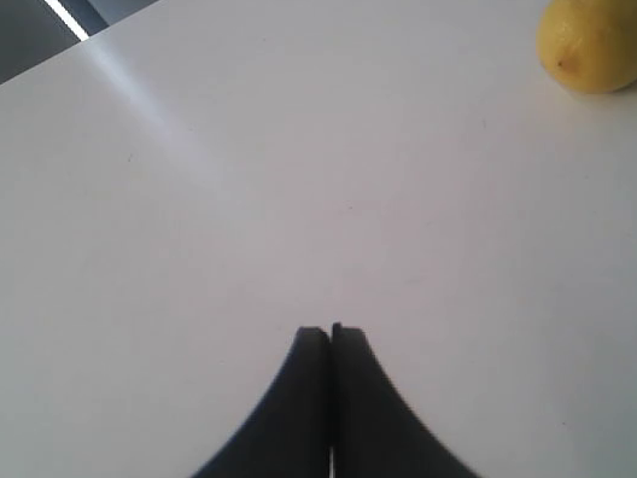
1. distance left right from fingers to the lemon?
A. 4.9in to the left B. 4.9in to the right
B.
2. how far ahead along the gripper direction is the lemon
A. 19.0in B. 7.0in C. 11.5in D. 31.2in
B.
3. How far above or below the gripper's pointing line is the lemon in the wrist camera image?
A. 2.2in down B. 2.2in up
B.
